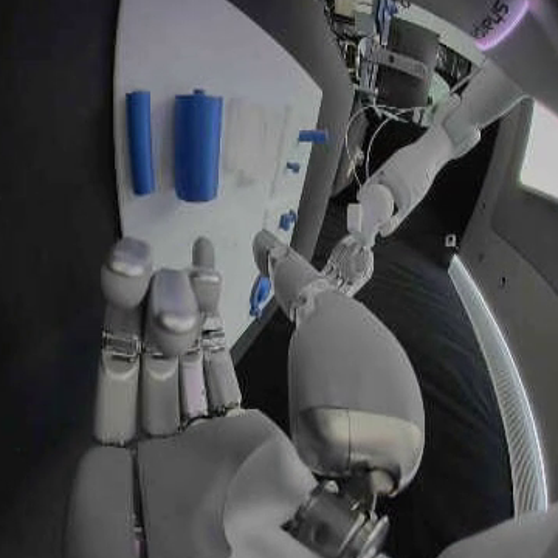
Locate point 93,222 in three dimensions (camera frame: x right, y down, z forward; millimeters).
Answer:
(-116, -31, 97)

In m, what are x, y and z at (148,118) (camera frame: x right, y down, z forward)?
(-0.070, -0.074, 0.089)

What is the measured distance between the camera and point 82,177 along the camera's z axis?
0.267 ft

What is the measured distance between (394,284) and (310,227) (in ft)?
4.56

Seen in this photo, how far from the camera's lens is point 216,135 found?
12.3 cm

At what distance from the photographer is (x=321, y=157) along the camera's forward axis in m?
0.50

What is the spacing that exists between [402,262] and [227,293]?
2.27 m

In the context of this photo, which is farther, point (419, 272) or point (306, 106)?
point (419, 272)

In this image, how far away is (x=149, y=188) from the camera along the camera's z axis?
0.355ft

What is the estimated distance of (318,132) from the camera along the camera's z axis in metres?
0.30

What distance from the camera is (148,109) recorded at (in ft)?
0.28

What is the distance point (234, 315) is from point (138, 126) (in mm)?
277

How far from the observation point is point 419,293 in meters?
1.71

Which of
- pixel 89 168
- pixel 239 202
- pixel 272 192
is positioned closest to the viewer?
pixel 89 168

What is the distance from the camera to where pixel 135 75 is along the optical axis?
0.08 metres

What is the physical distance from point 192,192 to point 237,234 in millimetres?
127

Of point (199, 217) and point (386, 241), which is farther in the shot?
point (386, 241)

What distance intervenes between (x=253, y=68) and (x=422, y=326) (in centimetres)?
169.2

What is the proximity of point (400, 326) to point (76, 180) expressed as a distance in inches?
62.54

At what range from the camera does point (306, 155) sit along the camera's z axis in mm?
386

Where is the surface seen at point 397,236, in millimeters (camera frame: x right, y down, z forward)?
(1628, -469, 2633)

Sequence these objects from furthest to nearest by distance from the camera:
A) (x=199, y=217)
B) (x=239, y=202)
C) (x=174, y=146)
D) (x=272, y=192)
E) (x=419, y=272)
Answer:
(x=419, y=272) → (x=272, y=192) → (x=239, y=202) → (x=199, y=217) → (x=174, y=146)

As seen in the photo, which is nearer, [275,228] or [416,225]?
[275,228]
